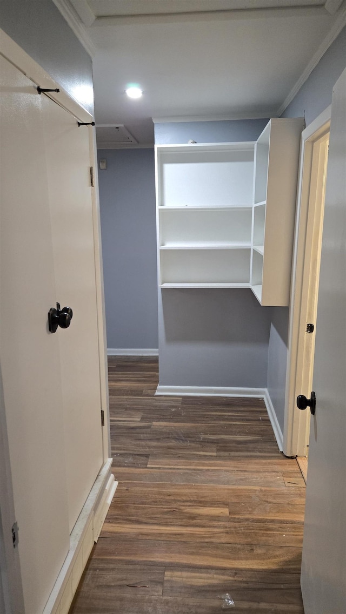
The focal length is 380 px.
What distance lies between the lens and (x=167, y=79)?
2281 millimetres

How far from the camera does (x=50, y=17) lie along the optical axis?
1.39 meters

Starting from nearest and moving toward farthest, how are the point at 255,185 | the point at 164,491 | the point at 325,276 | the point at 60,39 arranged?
the point at 325,276
the point at 60,39
the point at 164,491
the point at 255,185

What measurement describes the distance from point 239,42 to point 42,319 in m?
1.63

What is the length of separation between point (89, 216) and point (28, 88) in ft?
2.35

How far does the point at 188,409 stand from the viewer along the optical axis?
333 centimetres

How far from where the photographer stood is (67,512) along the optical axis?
149 cm

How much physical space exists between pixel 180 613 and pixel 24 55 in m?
2.08

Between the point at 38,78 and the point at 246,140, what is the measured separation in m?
2.33

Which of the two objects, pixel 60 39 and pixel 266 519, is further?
pixel 266 519

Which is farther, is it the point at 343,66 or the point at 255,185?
the point at 255,185

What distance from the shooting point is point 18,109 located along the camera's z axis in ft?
3.51

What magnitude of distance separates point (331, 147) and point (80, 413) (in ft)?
4.73

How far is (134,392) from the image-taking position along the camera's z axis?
366cm

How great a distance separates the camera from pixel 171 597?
161 centimetres

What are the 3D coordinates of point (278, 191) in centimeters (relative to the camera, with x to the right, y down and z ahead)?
(68, -74, 242)

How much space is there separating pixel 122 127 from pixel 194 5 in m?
1.93

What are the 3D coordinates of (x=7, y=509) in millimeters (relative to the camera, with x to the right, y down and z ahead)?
(-440, 540, 1008)

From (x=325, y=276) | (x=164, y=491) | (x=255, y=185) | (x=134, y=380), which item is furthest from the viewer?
(x=134, y=380)

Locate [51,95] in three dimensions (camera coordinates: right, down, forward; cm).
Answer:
(-42, -74, 132)

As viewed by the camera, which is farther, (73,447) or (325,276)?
(73,447)

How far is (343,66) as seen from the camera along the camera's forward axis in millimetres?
1607

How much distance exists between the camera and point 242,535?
6.32ft
